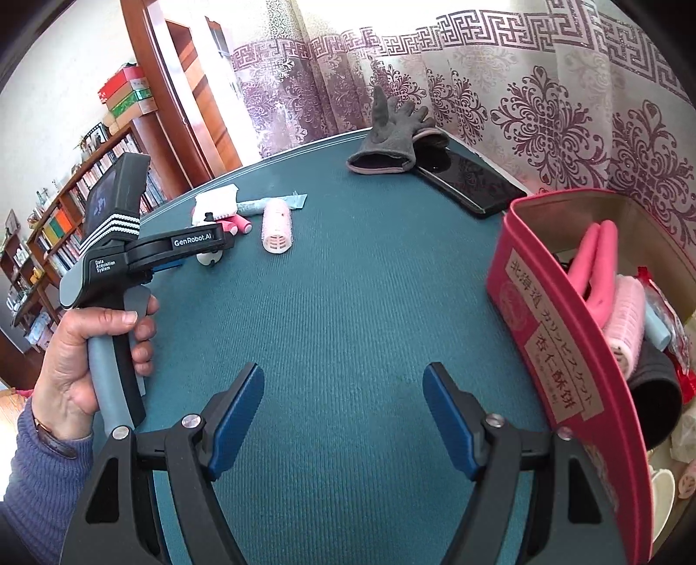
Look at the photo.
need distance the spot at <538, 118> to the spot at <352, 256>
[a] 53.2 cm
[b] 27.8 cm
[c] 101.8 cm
[b]
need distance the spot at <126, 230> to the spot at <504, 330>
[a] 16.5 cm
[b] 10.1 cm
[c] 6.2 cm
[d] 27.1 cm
[d]
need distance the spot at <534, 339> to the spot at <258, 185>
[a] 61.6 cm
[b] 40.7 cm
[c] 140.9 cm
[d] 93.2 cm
[b]
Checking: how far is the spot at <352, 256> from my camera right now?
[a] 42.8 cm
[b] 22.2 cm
[b]
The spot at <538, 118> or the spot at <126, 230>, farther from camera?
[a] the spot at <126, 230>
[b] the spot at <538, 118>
[b]
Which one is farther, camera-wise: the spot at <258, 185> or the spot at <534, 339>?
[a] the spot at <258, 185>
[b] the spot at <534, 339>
[a]
